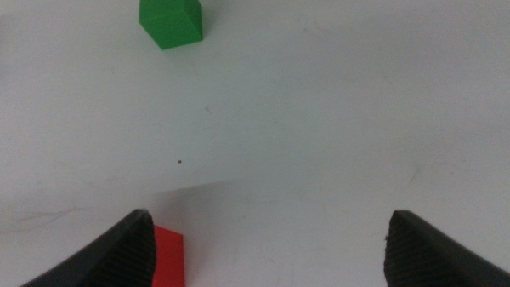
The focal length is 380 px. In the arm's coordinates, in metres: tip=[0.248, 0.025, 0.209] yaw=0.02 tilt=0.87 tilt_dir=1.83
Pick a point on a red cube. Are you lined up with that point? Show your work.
Red cube: at (167, 259)
Going straight down, the gripper lands: below the image
Gap right in the image ≈ -0.122 m
Gap up in the image ≈ 0.028 m
Image right, in the arm's axes = (cos(yaw), sin(yaw)) = (cos(0.02), sin(0.02)) = (1.000, 0.020)
Image up, in the arm's axes = (-sin(yaw), cos(yaw)) = (-0.020, 1.000)
Move = gap right · image right + gap up · image up = -0.122 · (1.000, 0.020) + 0.028 · (-0.020, 1.000) = (-0.123, 0.026) m
New position = tip + move = (0.248, 0.025) + (-0.123, 0.026) = (0.125, 0.051) m
Distance to move = √((-0.123)² + 0.026²) = 0.126 m
Lined up (within 0.02 m)? 0.126 ≥ 0.02, so no
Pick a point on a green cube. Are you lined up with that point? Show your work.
Green cube: at (172, 14)
Going straight down, the gripper lands: below the image
Gap right in the image ≈ -0.128 m
Gap up in the image ≈ 0.264 m
Image right, in the arm's axes = (cos(yaw), sin(yaw)) = (cos(0.02), sin(0.02)) = (1.000, 0.020)
Image up, in the arm's axes = (-sin(yaw), cos(yaw)) = (-0.020, 1.000)
Move = gap right · image right + gap up · image up = -0.128 · (1.000, 0.020) + 0.264 · (-0.020, 1.000) = (-0.133, 0.261) m
New position = tip + move = (0.248, 0.025) + (-0.133, 0.261) = (0.115, 0.286) m
Distance to move = √((-0.133)² + 0.261²) = 0.293 m
Lined up (within 0.02 m)? 0.293 ≥ 0.02, so no
